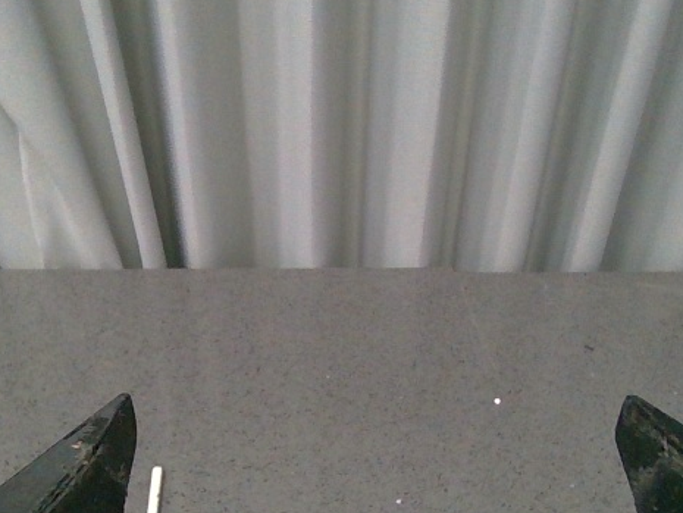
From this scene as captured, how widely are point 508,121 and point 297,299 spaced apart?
0.984ft

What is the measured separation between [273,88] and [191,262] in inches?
9.06

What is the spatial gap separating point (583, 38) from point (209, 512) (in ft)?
1.883

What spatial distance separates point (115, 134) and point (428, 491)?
468 millimetres

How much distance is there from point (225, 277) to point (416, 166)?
0.833 ft

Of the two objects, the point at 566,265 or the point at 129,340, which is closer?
the point at 129,340

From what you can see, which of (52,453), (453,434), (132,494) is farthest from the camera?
(453,434)

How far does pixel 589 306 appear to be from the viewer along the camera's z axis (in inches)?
25.55

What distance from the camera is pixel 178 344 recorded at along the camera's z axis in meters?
0.568

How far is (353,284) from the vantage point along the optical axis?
678 mm

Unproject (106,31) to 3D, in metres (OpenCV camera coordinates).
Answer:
(-0.227, -0.217, 0.560)

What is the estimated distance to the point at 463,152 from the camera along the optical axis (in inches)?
26.74

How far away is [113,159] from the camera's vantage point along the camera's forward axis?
0.652 meters

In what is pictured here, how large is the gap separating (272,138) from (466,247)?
0.271 m

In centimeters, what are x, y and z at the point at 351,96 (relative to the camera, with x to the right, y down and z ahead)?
(1.1, -17.4, 64.4)

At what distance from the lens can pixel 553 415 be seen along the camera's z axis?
49.3cm

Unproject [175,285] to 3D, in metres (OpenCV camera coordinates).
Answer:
(-0.191, 0.034, 0.665)

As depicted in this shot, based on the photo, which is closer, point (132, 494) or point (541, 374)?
point (132, 494)

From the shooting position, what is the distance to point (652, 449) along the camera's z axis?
0.295ft

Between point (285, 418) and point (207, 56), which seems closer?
point (285, 418)

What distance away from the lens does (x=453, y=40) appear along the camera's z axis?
1.965 feet

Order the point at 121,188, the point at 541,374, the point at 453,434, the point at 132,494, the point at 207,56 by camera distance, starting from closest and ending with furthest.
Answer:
1. the point at 132,494
2. the point at 453,434
3. the point at 541,374
4. the point at 207,56
5. the point at 121,188

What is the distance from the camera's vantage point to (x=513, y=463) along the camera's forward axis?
445 mm
